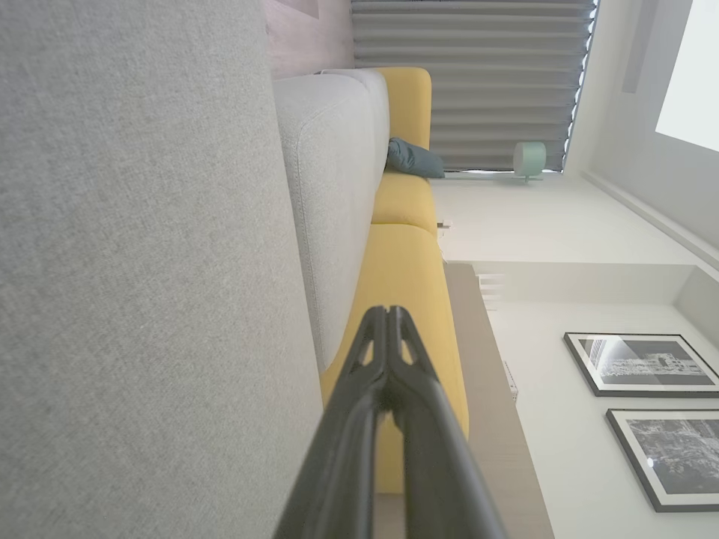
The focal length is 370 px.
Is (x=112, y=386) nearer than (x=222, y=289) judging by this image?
Yes

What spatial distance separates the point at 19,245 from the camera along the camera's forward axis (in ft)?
0.41

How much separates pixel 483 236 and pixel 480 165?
5.442 feet

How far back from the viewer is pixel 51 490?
0.14 meters

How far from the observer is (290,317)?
0.39 meters

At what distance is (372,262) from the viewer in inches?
54.83

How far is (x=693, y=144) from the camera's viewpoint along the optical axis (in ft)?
7.19

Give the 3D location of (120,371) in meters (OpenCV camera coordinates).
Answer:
(-0.107, 0.046, 0.166)

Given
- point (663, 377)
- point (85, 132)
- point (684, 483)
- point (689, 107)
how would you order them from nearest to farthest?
point (85, 132)
point (684, 483)
point (663, 377)
point (689, 107)

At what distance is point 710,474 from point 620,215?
6.597 feet

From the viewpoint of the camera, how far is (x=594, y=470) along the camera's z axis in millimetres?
1216

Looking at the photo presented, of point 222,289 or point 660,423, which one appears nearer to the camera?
point 222,289

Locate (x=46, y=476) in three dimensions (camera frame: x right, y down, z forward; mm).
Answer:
(-116, 77, 134)

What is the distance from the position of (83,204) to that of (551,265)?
222.3 cm

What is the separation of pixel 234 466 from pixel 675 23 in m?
3.77

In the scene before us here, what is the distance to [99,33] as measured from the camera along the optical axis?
0.521ft

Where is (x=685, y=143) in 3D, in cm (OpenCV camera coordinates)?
(222.3, -87.0, 231.5)

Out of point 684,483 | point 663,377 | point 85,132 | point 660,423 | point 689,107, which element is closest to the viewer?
point 85,132

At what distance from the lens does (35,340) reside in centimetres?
13.1

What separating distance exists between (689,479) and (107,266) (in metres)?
1.75

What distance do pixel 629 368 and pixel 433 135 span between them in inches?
109.15

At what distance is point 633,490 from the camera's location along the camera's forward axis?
1.14m
